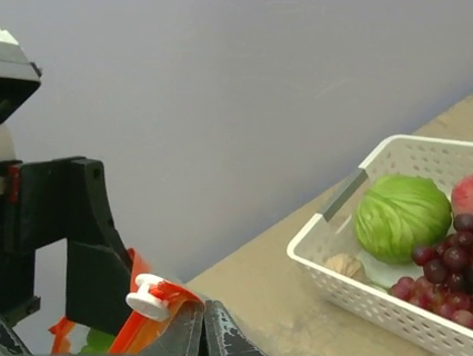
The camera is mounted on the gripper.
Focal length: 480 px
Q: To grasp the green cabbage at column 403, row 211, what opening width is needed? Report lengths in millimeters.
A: I'd say 99 millimeters.
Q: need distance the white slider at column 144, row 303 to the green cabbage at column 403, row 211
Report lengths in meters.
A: ~0.405 meters
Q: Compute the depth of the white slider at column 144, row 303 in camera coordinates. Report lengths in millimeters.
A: 141 millimeters from the camera.
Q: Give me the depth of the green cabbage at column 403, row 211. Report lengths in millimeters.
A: Roughly 485 millimeters.
